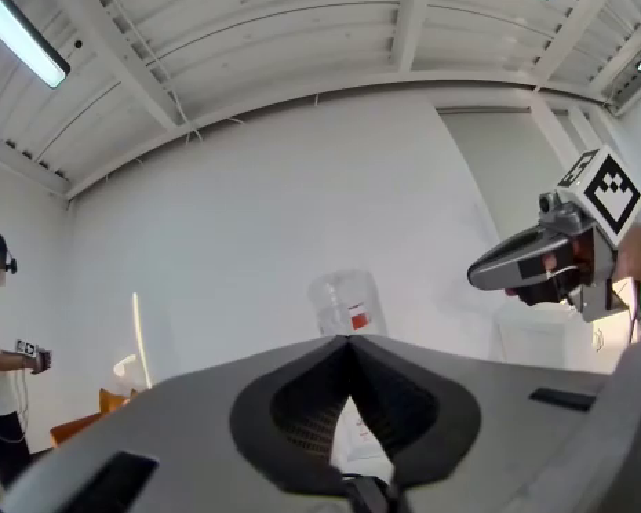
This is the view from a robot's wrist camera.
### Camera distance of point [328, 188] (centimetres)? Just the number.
125.8

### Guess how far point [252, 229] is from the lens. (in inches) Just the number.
50.2

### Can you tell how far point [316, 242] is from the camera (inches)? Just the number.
47.8

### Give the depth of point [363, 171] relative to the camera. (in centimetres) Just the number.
125.0

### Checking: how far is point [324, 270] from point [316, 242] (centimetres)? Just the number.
17.7

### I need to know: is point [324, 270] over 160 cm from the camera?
Nope.

